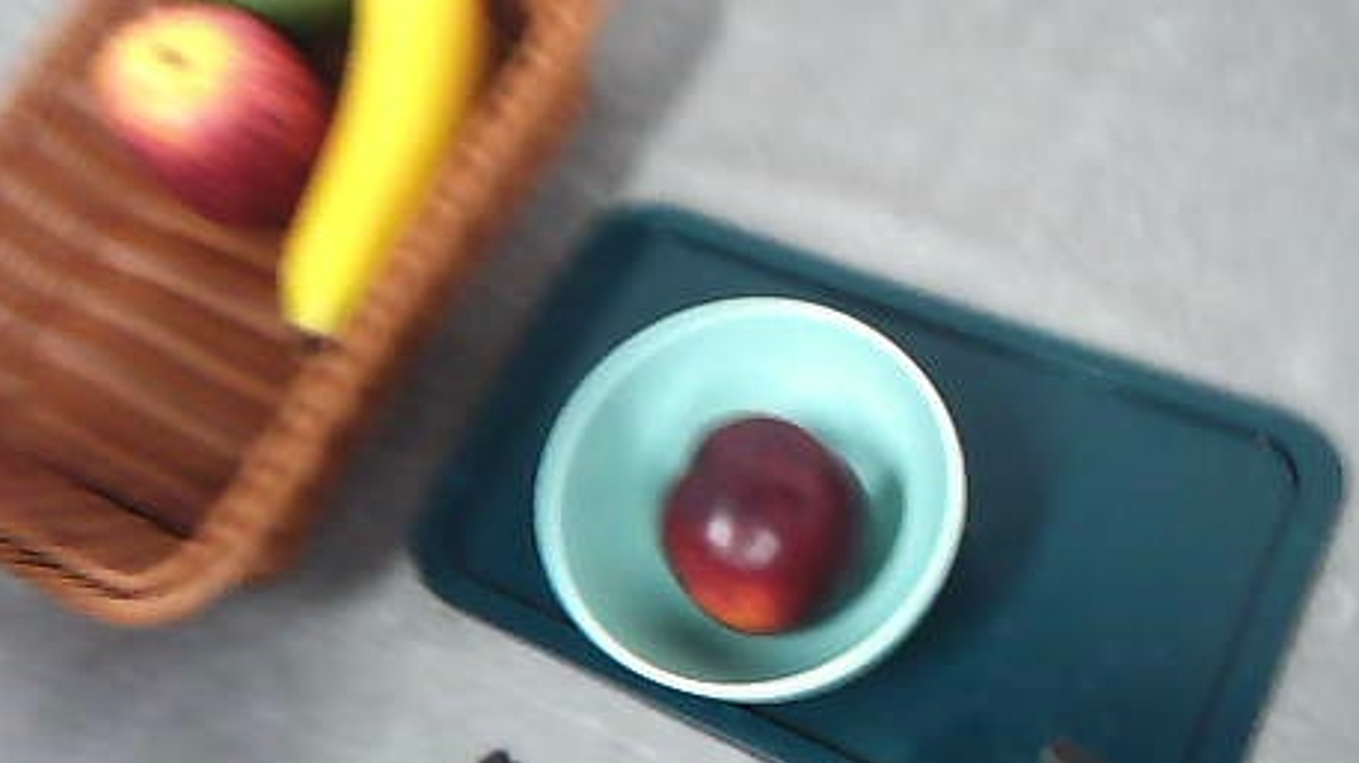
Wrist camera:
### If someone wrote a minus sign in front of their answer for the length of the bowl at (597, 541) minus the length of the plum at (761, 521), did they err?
yes

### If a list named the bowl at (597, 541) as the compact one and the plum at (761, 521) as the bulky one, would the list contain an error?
yes

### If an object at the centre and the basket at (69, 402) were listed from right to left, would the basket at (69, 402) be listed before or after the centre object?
after

